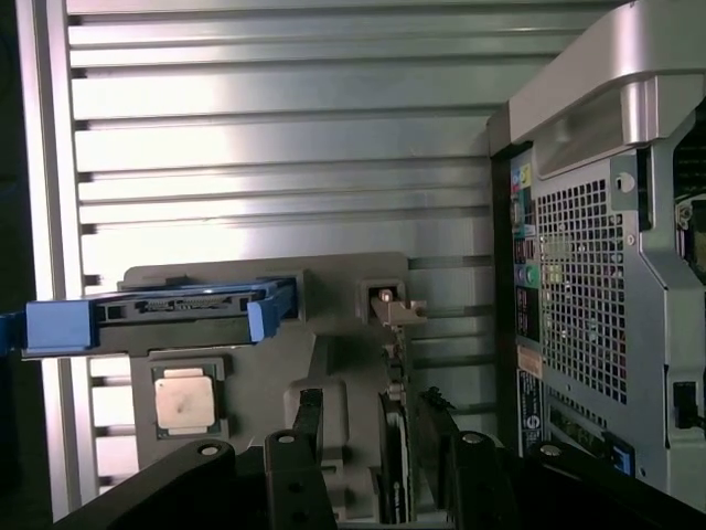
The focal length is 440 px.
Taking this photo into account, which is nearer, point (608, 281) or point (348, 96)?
point (608, 281)

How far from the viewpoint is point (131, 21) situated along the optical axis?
33.6 centimetres

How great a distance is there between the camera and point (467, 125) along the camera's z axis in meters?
0.342

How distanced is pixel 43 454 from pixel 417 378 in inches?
12.11

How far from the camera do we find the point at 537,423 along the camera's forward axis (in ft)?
1.093

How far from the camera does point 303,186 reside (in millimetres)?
341

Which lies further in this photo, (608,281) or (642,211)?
(608,281)

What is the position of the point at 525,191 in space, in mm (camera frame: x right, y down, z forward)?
(122, -55, 303)

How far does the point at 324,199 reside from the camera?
0.342 metres

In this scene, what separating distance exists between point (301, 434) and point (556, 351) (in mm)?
219

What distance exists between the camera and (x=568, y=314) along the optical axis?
0.842 feet

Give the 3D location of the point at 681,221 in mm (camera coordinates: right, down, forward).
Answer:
(251, -37, 327)

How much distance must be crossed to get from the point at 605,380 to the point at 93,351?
0.246 meters

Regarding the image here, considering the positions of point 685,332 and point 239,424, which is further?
point 239,424

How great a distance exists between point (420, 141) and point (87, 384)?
32.5 cm

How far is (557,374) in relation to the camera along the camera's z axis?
27.3cm

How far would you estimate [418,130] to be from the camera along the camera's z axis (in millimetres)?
342

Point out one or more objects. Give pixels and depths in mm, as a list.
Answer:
- gpu (393, 442): 267 mm
